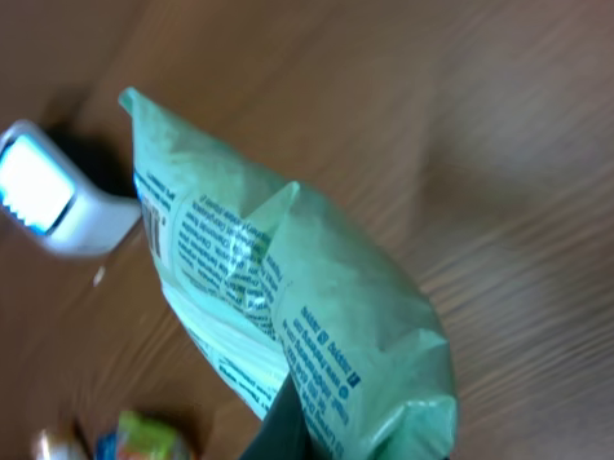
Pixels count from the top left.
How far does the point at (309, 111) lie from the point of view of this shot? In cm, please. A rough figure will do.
34 centimeters
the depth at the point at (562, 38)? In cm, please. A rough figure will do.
24 centimeters
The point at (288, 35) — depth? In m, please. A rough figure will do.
0.34 meters
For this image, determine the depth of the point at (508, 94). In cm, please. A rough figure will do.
26 centimeters
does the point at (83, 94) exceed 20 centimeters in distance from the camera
yes
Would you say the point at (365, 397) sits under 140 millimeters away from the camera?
yes
